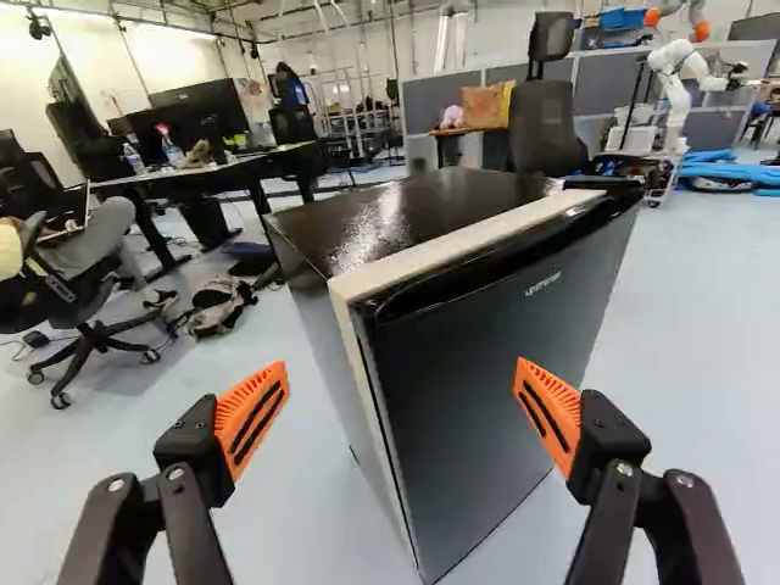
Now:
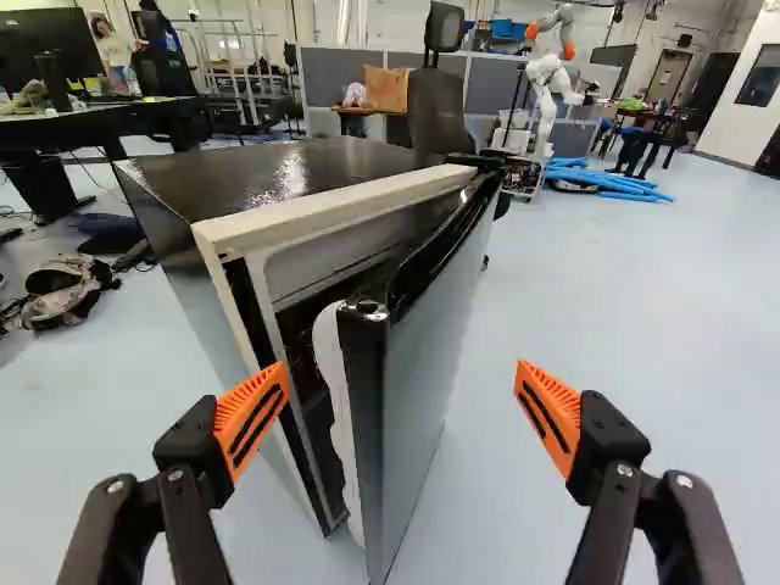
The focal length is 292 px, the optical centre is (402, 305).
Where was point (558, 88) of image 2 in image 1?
[691, 74]
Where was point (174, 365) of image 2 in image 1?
[293, 373]
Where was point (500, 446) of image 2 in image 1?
hidden
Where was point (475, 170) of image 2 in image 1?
[604, 193]
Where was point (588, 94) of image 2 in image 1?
[732, 77]
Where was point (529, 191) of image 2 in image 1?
[658, 194]
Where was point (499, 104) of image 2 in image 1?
[615, 102]
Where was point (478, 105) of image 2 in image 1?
[589, 106]
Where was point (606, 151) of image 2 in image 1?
[760, 139]
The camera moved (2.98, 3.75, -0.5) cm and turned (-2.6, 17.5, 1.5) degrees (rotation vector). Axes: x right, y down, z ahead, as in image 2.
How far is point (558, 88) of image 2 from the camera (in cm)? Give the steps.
Same point in image 1: (691, 74)
Lens distortion: too large to triangulate
Depth ≈ 252.7 cm
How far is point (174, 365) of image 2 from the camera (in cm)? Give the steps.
Same point in image 1: (293, 373)
Lens distortion: small
Without the rotation = (293, 373) rotated by (2.6, -17.5, -1.5) degrees = (178, 375)
Shift in y = 375 - 365 = 10 px
Pixels from centre = 375 - 305 = 70 px
Depth = (focal length × move down - pixels from centre × move ahead) / shift = (292 × 3.75 - 70 × (-0.5)) / 10 = (1095 - (-35)) / 10 = 1130 / 10 = 113.0 cm
